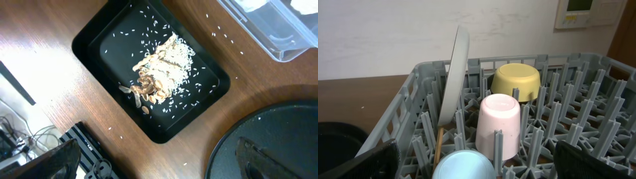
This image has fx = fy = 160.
> Shift needed to aim at the shallow black tray at (94,35), excluding any forward motion, in millimeters?
left by 136; up by 27
> Is the gripper going to be short of the shallow black tray at (94,35) even after moving 650 mm in the direction it points? Answer yes or no.
No.
